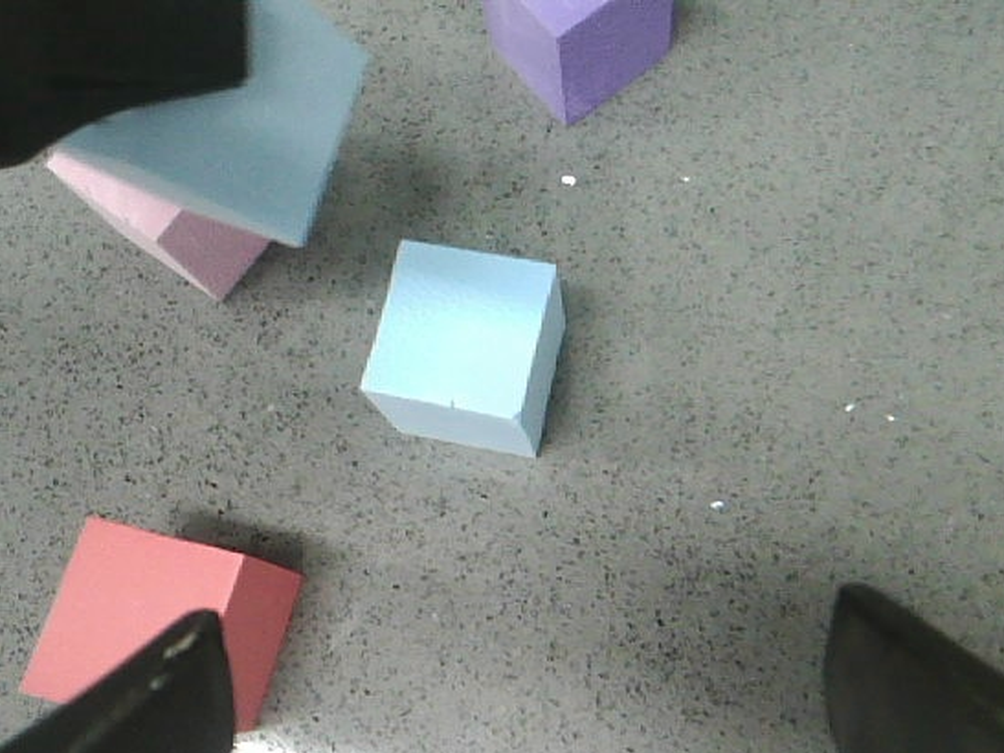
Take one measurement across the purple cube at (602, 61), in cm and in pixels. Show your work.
Physical size ≈ 6.8 cm
Edges: (507, 61), (658, 61)
Size in the image = 658 - 507 = 151 px
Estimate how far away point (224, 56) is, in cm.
20.0
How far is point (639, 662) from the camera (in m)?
0.343
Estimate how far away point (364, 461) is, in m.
0.376
